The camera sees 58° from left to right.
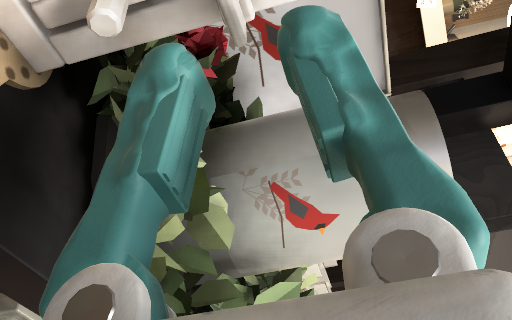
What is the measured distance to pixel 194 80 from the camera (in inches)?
4.44

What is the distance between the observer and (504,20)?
2.575 metres

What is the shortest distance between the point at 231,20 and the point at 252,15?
0.050ft

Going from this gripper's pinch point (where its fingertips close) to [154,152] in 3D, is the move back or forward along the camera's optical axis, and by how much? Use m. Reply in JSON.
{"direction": "back", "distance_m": 0.025}

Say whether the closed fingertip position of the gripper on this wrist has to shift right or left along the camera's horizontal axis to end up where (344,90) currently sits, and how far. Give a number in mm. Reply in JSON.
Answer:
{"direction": "right", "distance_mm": 21}

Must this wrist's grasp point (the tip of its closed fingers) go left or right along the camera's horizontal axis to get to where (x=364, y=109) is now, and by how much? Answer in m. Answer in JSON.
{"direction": "right", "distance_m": 0.024}

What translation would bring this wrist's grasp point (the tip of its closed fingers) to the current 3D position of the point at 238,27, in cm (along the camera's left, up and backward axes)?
(0.2, 1.2, -0.9)

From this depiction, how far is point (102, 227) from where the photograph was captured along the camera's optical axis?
0.087 m

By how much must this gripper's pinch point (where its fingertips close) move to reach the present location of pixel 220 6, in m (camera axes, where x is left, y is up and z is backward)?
(0.006, 0.016, -0.004)

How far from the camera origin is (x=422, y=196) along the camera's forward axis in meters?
0.073

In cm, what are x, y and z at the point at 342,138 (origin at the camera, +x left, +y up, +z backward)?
(-1.6, 0.4, -8.7)

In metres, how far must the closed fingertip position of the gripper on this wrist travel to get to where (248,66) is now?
0.206

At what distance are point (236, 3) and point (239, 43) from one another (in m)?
0.011

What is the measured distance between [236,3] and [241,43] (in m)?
0.011

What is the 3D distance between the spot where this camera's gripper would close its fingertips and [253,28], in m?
0.189

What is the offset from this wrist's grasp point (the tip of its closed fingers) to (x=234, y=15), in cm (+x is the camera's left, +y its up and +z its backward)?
(0.3, 1.4, -0.6)

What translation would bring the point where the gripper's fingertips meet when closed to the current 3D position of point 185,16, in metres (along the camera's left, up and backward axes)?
(0.019, 0.020, -0.025)

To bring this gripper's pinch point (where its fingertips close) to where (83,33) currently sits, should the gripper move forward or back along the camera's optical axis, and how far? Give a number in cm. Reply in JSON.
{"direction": "forward", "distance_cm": 2.8}

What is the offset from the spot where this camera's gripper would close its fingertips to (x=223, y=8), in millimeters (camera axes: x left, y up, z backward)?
(6, 16, -4)

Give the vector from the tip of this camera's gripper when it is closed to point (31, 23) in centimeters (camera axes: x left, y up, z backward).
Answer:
(6.8, 1.8, -2.5)
